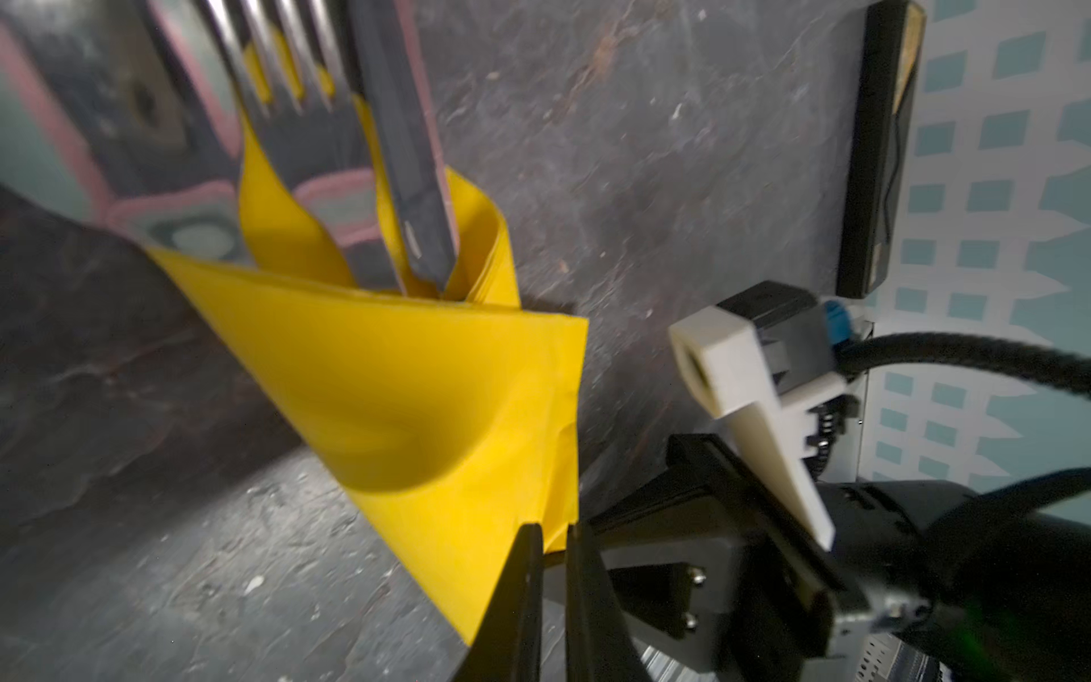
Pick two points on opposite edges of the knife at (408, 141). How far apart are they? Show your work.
Actual size ≈ 1.8 cm
Endpoints: (380, 148), (437, 135)
Size in pixels = √((437 - 380)² + (148 - 135)²) = 58 px
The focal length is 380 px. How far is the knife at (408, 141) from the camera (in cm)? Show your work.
Distance from the camera = focal length × actual size / size in pixels = 380 × 1.8 / 58 = 11.8 cm
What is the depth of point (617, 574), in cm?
17.5
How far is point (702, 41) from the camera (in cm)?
19.4
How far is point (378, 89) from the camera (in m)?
0.106
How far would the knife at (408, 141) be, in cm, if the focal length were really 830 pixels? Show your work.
Distance from the camera = focal length × actual size / size in pixels = 830 × 1.8 / 58 = 25.8 cm
